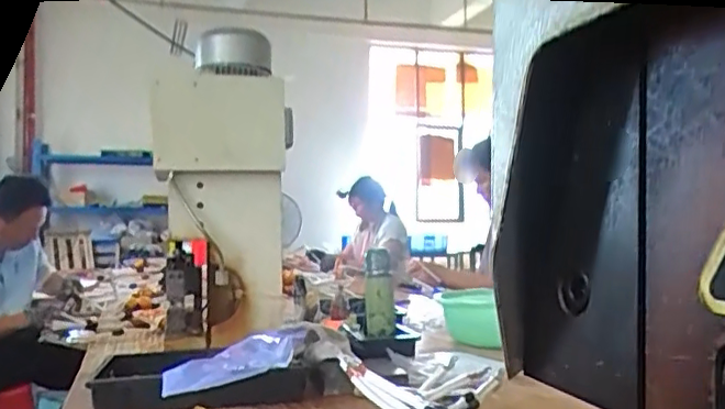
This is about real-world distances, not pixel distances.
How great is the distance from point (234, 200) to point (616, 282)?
51.42 inches

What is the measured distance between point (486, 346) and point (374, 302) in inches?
13.32

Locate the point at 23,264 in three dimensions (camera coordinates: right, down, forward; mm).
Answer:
(-1245, 220, 2365)

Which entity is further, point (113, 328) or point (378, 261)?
point (113, 328)

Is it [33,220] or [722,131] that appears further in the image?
[33,220]

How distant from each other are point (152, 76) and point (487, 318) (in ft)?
3.231

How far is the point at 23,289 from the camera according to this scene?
7.753 feet

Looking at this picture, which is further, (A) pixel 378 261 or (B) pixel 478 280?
(B) pixel 478 280

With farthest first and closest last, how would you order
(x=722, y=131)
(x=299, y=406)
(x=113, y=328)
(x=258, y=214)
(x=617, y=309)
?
(x=113, y=328) → (x=258, y=214) → (x=299, y=406) → (x=617, y=309) → (x=722, y=131)

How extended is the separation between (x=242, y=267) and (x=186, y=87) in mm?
419

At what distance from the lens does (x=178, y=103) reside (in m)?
1.385

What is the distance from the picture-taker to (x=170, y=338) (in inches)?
55.96

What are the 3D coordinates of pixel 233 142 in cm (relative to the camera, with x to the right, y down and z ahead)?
(-28.5, -13.7, 142.4)

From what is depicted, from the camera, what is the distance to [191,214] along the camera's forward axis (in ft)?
4.569

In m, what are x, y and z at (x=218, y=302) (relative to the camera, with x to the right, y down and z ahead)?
(-0.356, 0.243, 1.589)

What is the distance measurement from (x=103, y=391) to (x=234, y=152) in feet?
1.829

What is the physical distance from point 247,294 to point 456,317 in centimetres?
59.4

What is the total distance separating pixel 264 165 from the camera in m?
1.414

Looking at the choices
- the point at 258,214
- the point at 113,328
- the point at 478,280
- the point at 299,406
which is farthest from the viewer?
the point at 478,280

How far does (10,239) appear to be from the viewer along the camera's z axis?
2.204m

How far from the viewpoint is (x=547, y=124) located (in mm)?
176

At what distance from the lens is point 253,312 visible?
1.453m

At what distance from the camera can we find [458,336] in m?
1.770
